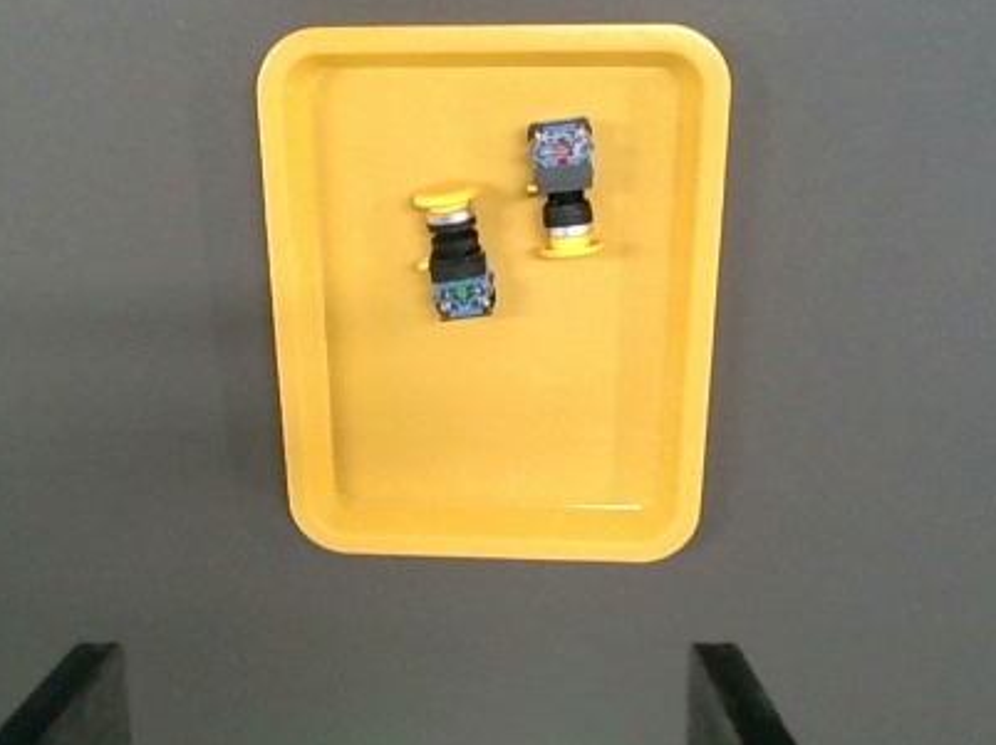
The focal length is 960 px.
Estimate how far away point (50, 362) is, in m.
0.65
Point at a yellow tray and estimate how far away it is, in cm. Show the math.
Position in the image: (536, 429)
Edges: (494, 28), (494, 555)
Span in pixels = 555 - 28 = 527 px
Actual span ≈ 33.3 cm
Distance = focal length × actual span / span in pixels = 960 × 33.3 / 527 = 60.7 cm
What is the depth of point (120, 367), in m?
0.64
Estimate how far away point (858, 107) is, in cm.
55.2
